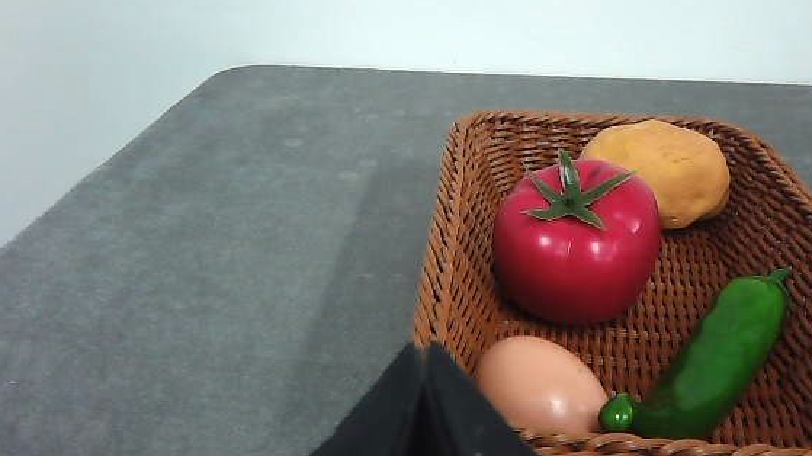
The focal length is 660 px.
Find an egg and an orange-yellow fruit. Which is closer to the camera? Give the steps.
Egg: at (539, 385), depth ≈ 24.4 cm
Orange-yellow fruit: at (664, 170), depth ≈ 37.7 cm
Comparison: 24.4 < 37.7
Closer: egg
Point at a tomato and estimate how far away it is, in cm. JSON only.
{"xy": [578, 244], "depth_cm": 29.9}
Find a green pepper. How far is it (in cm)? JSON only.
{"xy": [712, 353], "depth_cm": 27.2}
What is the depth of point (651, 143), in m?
0.384
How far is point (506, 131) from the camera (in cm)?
45.0
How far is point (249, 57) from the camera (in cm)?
74.1
